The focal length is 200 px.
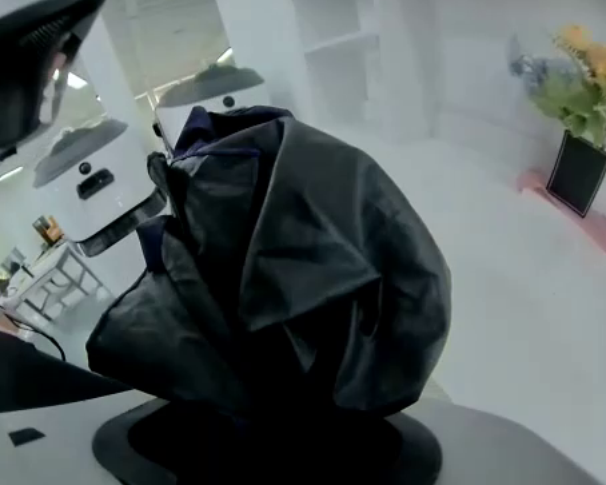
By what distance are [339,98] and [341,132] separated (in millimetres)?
156

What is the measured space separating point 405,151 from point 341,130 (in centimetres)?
25.1

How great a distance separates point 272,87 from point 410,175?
1092 millimetres

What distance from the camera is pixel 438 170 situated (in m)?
0.34

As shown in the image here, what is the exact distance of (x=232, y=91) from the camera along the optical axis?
746mm

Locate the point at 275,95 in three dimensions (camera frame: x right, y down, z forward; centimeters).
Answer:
(-12.8, -83.9, 104.4)

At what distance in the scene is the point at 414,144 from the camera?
455mm

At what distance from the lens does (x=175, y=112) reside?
0.71 meters

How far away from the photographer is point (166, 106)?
0.71m

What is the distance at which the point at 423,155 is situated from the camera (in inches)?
15.64

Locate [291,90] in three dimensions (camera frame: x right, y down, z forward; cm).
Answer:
(-3.5, -78.8, 94.7)

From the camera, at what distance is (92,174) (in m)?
0.47

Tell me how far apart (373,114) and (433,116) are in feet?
0.78

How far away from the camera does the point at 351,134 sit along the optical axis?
0.56 meters

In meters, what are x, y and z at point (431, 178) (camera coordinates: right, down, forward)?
(0.213, -0.110, 0.314)

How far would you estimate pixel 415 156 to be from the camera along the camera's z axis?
0.39 metres
